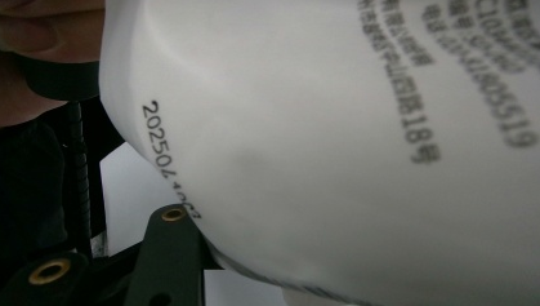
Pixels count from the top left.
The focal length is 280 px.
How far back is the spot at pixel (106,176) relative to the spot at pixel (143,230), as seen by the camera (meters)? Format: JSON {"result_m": 0.096}
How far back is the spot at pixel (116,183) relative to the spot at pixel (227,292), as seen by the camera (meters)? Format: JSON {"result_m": 0.145}
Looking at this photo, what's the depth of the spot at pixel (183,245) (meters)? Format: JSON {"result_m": 0.075}
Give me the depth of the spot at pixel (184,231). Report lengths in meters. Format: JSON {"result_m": 0.081}
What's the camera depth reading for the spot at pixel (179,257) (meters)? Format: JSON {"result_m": 0.071}
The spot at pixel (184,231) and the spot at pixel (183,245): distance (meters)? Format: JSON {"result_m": 0.006}
